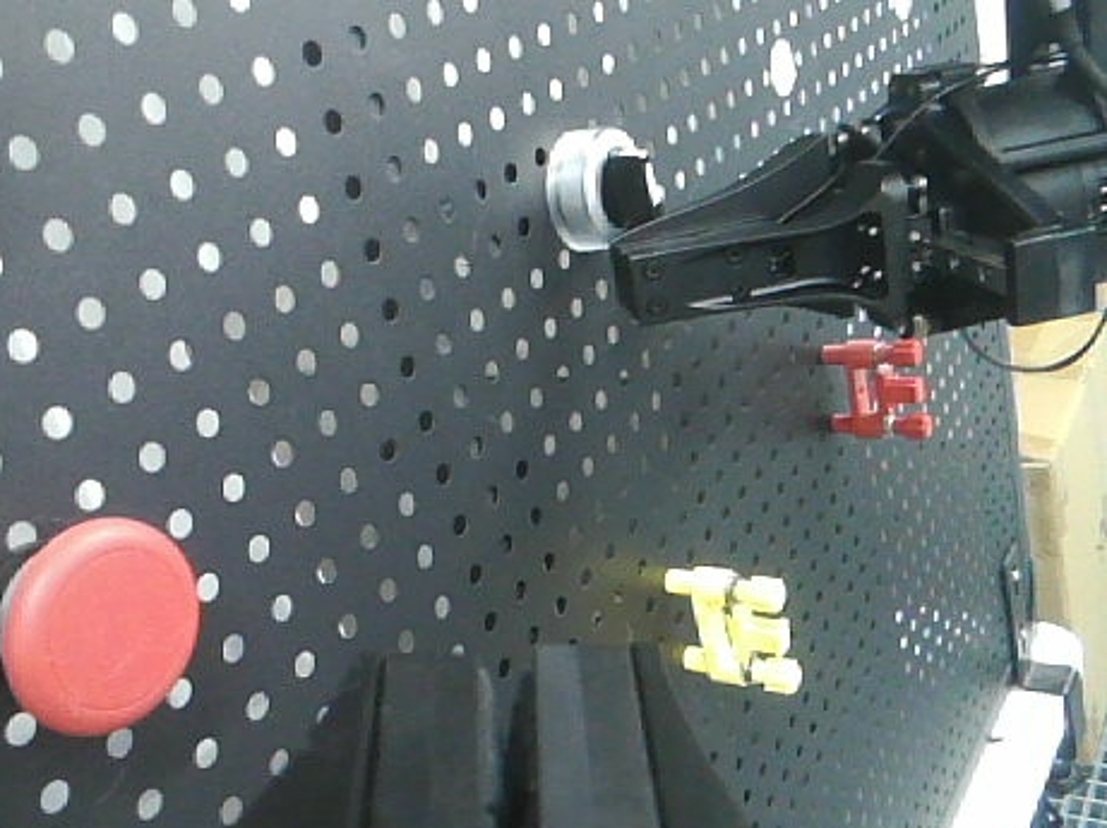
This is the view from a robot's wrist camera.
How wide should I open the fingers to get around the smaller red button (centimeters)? 3.9 cm
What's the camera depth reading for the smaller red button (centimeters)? 21.6 cm
